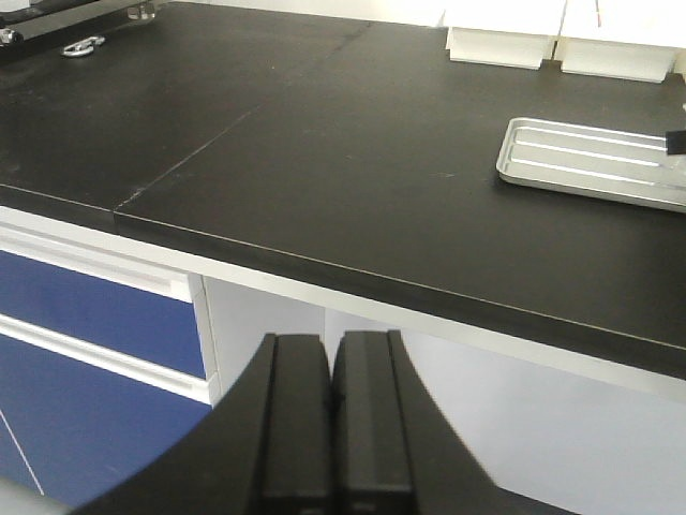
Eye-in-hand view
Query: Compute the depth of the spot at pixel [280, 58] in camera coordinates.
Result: 790 millimetres
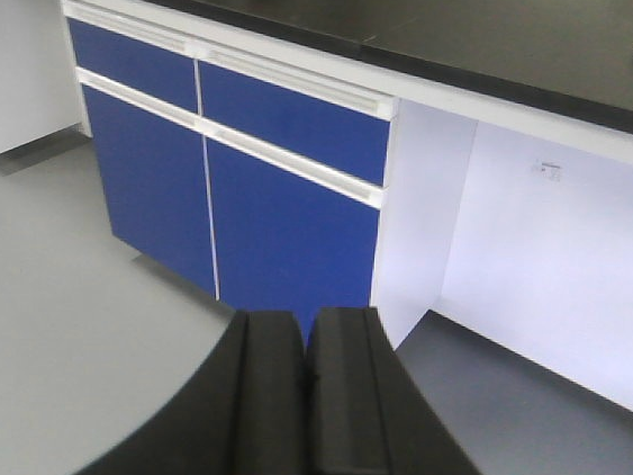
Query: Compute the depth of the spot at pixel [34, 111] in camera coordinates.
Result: 1848 millimetres
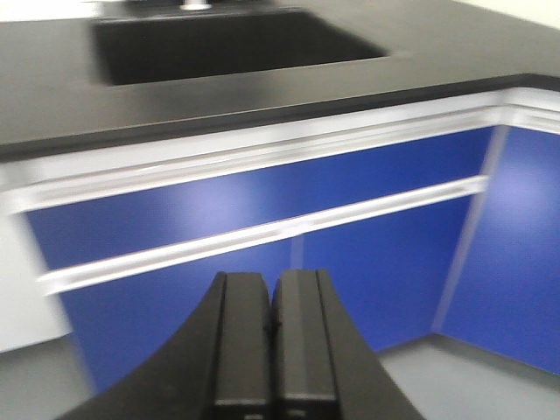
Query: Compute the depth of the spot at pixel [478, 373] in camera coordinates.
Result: 1158 millimetres
